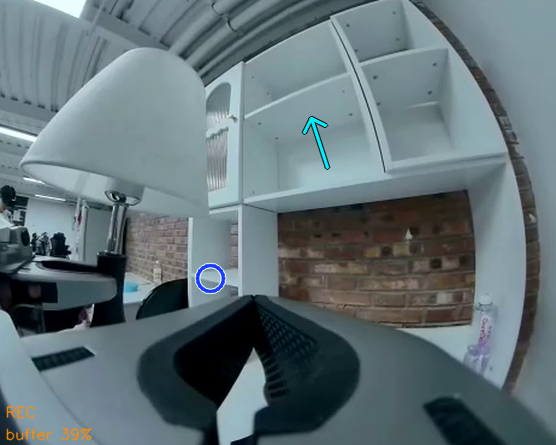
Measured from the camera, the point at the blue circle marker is 59.6cm away.
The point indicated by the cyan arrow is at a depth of 60.6cm.
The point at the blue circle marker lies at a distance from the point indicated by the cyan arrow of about 68.0cm.
